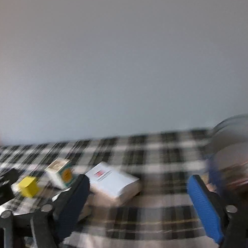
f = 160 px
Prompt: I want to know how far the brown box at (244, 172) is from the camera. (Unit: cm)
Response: The camera is 13.3 centimetres from the brown box at (244, 172).

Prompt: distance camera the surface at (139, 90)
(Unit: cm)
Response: 32.9 centimetres, roughly.

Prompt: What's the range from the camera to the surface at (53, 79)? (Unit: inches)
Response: Close to 13.7 inches.

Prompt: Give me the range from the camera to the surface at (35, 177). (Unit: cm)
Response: It's 27.1 centimetres away.

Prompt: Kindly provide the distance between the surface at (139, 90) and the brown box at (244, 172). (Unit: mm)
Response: approx 256 millimetres

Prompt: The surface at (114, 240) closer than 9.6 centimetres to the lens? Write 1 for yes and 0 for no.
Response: 0

